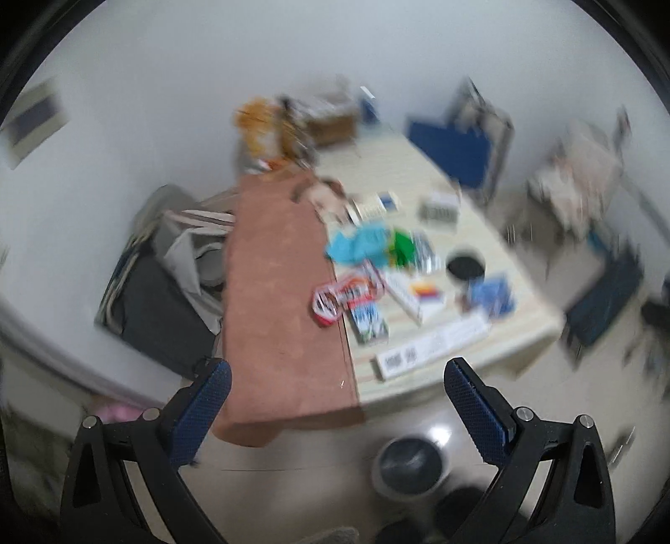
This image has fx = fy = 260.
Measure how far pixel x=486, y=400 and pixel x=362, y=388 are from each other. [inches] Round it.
approximately 15 inches
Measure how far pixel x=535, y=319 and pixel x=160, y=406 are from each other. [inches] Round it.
approximately 61 inches
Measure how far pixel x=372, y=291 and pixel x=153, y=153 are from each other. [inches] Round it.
approximately 50 inches
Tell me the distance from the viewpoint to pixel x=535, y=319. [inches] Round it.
approximately 16 inches
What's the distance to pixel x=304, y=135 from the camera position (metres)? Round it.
approximately 0.83 metres
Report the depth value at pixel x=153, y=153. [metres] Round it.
approximately 0.94 metres
